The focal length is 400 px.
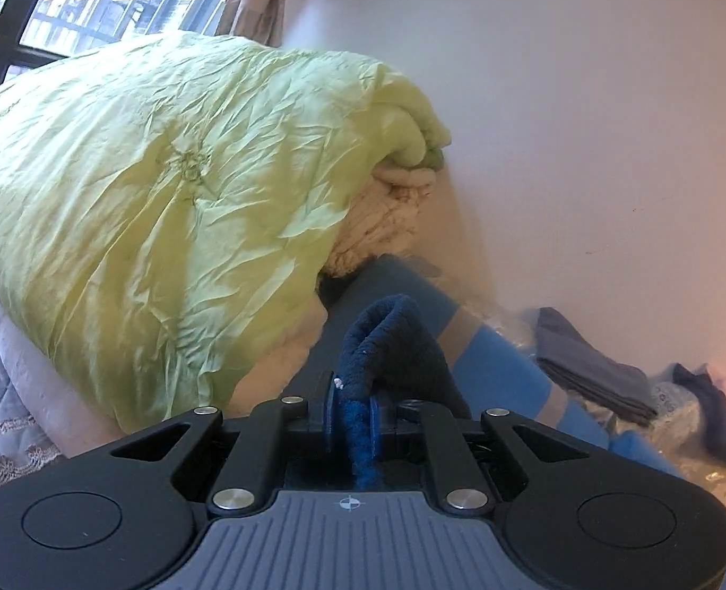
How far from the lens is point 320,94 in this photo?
38.8 cm

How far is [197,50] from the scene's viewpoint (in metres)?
0.453

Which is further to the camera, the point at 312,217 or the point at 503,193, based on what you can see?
the point at 503,193

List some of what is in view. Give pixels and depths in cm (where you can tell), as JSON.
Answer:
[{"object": "lime-green duvet", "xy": [166, 210], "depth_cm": 29.7}, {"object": "fleece", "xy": [395, 338]}]

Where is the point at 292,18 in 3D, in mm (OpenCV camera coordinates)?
(-224, -901, 1060)

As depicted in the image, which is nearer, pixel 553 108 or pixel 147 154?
pixel 147 154

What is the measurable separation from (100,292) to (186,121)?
0.190 metres

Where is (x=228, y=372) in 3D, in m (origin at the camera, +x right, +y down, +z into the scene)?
(-0.104, 0.060, 0.294)

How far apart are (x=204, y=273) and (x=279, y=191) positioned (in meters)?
0.099

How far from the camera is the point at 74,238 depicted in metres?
0.246

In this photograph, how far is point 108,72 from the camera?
37.2 centimetres

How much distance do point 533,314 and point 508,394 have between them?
38.1 centimetres

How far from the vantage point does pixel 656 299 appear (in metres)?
0.773

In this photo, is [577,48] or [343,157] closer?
[343,157]

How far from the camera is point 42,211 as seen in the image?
242 millimetres

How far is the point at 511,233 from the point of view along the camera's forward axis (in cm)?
91.7

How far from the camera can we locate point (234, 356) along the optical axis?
11.65 inches

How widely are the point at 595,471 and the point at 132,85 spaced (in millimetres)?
492
